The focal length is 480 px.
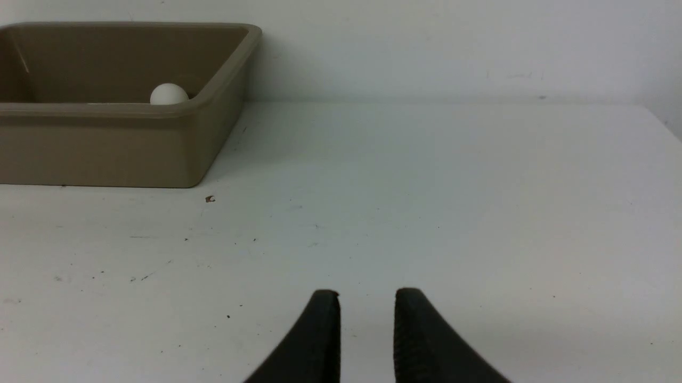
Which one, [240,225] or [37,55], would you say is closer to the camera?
[240,225]

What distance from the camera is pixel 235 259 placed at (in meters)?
0.366

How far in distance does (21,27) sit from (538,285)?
1.917 ft

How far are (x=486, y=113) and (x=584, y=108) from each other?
0.397ft

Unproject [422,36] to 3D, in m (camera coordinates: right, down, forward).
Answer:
(0.080, -0.186, 0.550)

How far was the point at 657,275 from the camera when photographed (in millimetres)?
352

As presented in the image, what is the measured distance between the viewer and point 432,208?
0.418 m

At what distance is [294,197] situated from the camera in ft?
1.411

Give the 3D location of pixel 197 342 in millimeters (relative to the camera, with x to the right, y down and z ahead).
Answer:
(-96, 90, 304)

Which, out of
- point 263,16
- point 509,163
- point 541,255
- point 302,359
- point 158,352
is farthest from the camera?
point 263,16

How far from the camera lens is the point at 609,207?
0.419 meters

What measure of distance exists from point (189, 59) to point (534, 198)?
1.301 feet

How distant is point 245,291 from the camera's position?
34.0cm

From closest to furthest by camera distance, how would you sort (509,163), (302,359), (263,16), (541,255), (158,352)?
(302,359), (158,352), (541,255), (509,163), (263,16)

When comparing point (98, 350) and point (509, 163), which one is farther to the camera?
point (509, 163)

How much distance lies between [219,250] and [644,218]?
0.349 metres

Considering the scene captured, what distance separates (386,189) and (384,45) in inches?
8.06

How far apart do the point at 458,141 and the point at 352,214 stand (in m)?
0.171

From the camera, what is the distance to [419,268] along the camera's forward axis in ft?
1.170

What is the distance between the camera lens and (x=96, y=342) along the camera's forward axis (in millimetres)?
304

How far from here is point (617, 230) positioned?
393 mm

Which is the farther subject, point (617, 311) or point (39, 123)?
point (39, 123)

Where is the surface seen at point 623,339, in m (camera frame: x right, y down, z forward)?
(0.172, 0.088, 0.307)
